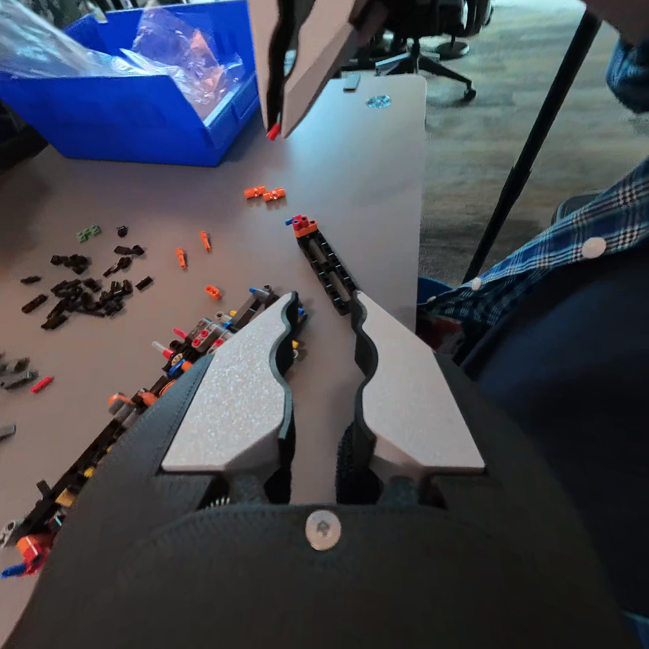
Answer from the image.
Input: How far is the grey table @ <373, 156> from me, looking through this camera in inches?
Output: 13.9 inches
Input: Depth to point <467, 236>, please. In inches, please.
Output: 48.9 inches
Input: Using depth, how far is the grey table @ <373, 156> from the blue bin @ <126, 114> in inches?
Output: 11.5 inches
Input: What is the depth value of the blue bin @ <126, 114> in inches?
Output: 13.5 inches
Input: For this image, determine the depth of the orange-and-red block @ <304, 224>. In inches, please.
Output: 10.9 inches
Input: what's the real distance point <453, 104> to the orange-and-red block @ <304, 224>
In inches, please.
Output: 80.7 inches
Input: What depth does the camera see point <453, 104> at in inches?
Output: 68.5 inches
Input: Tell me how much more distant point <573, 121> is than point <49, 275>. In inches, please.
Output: 47.1 inches
